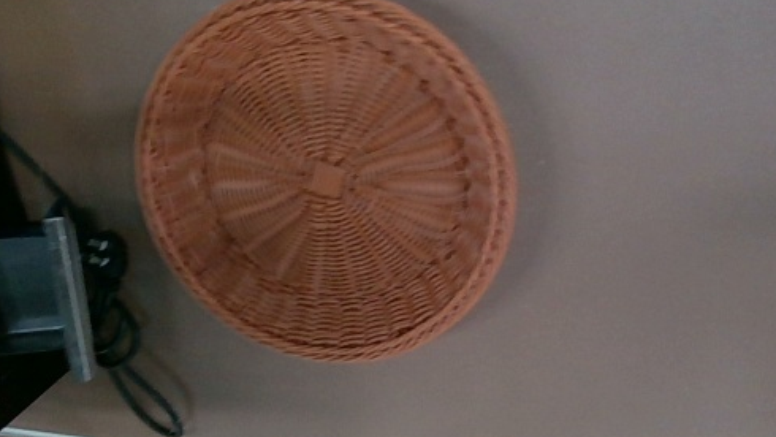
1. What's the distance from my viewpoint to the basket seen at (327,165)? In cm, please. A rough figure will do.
Around 50 centimeters.
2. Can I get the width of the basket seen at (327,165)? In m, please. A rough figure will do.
0.29 meters wide.
